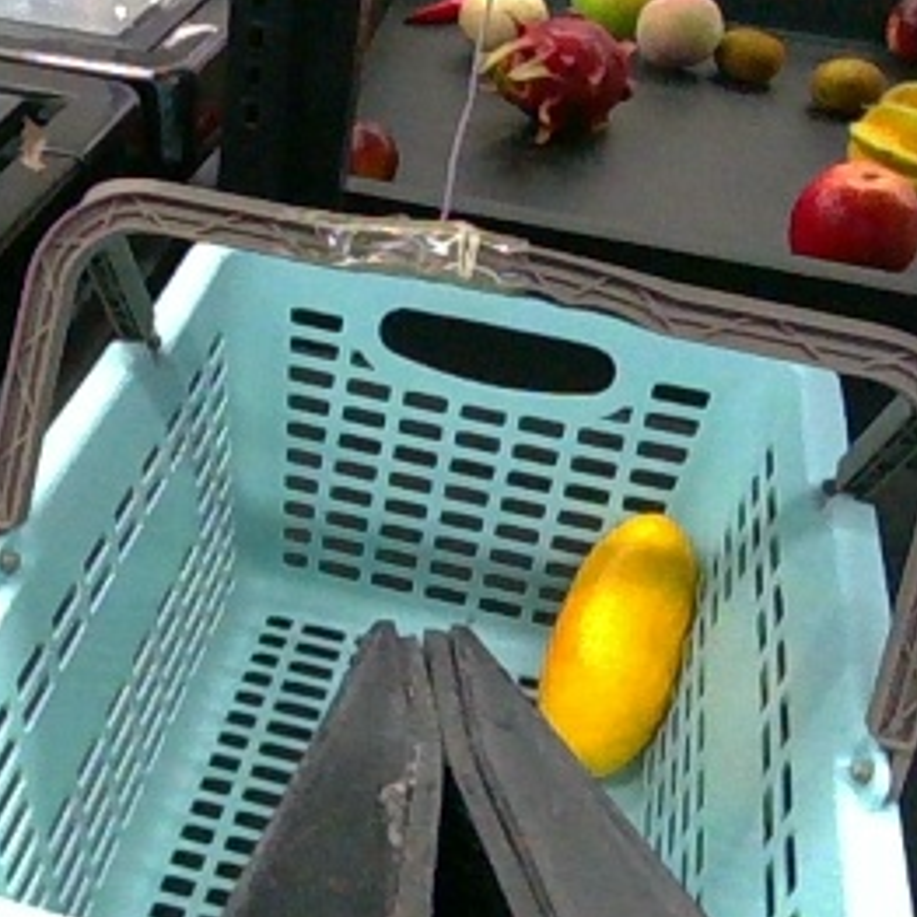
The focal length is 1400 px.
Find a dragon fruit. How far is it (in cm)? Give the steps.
Pixel: (565, 71)
Endpoints: (528, 26), (607, 120)
Size in the image = √((607 − 528)² + (120 − 26)²) = 123 px
Real size ≈ 10.8 cm
Distance from the camera = focal length × real size ÷ size in the image = 1400 × 10.8 ÷ 123 = 122.9 cm
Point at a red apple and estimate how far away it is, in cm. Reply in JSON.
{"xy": [859, 215], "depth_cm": 104.5}
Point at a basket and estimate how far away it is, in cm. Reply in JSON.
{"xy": [278, 477], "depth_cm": 71.0}
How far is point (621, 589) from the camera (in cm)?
61.7
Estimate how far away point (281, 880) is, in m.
0.071
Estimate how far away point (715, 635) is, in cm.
59.0
